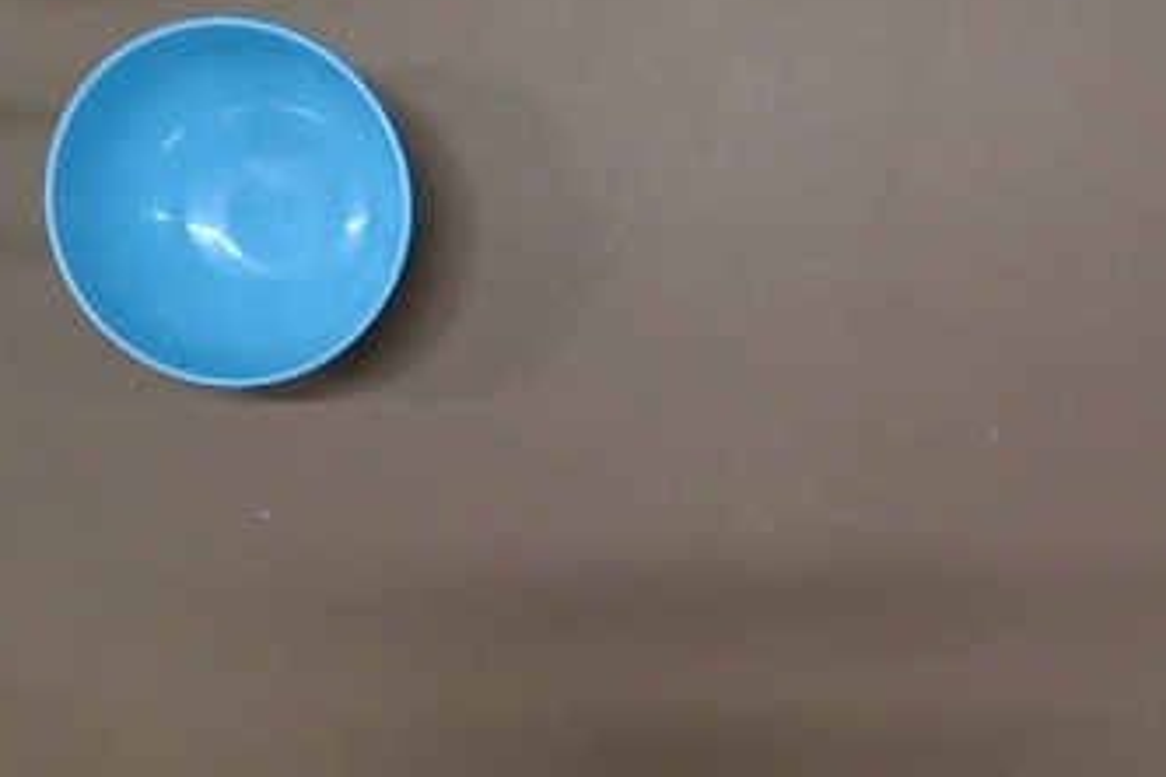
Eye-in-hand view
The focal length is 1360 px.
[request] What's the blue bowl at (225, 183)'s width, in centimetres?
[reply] Approx. 13.1 cm
